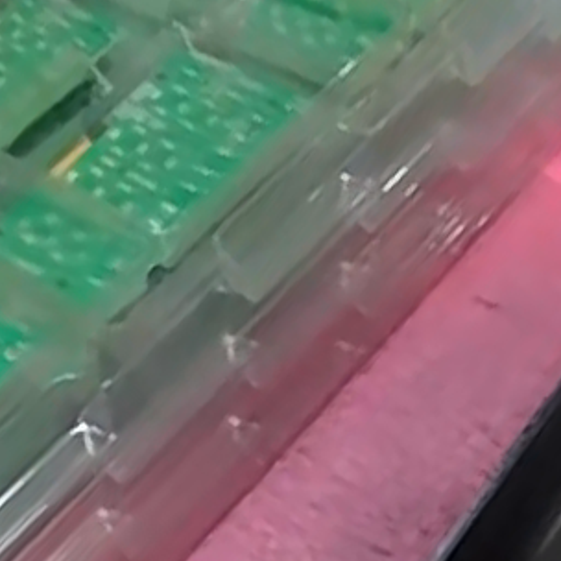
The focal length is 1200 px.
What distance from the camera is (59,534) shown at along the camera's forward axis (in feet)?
0.883

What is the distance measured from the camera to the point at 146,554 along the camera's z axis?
0.300m

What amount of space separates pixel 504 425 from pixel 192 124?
0.400ft

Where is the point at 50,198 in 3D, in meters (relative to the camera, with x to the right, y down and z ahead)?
(-0.064, -0.023, 0.331)

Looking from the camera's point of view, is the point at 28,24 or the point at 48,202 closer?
the point at 48,202

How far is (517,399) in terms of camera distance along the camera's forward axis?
340mm

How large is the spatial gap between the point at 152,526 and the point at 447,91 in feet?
0.483

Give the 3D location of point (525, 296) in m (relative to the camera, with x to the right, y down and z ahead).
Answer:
(0.073, 0.005, 0.367)

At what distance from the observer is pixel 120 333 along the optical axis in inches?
11.25

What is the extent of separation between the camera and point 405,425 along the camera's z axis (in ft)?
1.102

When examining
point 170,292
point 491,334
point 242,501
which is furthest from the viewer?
point 491,334

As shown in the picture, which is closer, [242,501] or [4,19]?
[242,501]

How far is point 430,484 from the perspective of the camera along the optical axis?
323 millimetres

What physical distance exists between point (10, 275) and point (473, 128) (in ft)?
0.462

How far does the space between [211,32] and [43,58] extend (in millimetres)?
53

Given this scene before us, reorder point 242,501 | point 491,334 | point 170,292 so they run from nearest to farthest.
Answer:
point 170,292 → point 242,501 → point 491,334

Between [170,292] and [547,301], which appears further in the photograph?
[547,301]

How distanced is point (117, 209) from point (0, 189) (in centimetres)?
3.5

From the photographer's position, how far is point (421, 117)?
1.143 feet

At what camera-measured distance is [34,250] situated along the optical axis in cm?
31.9

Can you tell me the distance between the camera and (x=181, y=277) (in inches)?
11.52

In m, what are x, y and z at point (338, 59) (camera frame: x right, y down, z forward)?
(0.017, -0.067, 0.374)

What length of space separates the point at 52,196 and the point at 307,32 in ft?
0.339
